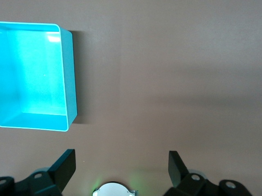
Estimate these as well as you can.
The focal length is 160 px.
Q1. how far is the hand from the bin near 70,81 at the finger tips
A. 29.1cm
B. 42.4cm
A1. B.

